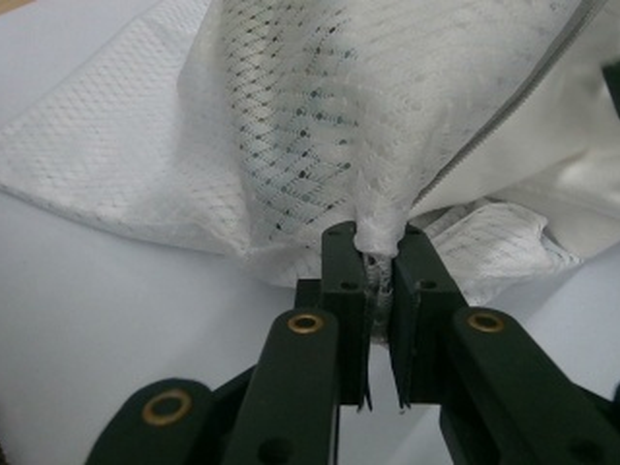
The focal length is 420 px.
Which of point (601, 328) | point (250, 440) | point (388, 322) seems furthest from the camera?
point (601, 328)

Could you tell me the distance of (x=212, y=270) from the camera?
0.555ft

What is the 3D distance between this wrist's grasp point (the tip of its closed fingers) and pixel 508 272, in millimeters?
55

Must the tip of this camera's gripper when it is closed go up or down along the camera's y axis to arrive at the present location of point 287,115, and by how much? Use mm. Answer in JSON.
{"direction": "up", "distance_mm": 41}

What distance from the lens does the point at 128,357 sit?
0.501ft

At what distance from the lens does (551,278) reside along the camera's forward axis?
0.498 feet

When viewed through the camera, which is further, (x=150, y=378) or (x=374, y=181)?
(x=150, y=378)

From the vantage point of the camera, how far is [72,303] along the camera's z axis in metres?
0.169

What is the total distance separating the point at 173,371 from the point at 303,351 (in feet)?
0.327

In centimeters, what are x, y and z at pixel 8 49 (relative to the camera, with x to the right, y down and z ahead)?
(-20.9, -12.7, 29.8)

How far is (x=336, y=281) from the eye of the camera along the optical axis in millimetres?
80

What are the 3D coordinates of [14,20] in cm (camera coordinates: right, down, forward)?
(-22.3, -16.1, 32.5)

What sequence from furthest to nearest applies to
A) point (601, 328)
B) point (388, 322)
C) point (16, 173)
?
1. point (16, 173)
2. point (601, 328)
3. point (388, 322)

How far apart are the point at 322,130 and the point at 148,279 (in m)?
0.102

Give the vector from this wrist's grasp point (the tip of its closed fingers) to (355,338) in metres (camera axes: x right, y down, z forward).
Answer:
(-0.005, 0.012, -0.036)

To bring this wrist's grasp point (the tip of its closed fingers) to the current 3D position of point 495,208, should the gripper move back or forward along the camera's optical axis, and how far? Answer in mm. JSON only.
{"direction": "forward", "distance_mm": 37}

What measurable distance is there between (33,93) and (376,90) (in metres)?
0.251

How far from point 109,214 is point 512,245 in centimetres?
16.6

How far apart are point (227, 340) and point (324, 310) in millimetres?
84

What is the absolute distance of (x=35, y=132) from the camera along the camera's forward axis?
0.773 ft

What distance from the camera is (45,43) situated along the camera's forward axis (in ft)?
0.971

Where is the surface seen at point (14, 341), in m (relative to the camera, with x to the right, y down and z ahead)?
(-0.112, 0.041, 0.162)

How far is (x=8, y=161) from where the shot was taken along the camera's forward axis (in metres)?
0.224

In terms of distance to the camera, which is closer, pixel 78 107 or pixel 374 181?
pixel 374 181

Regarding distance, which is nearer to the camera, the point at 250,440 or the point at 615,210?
the point at 250,440

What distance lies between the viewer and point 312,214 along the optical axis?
119 mm

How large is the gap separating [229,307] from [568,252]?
0.429 ft
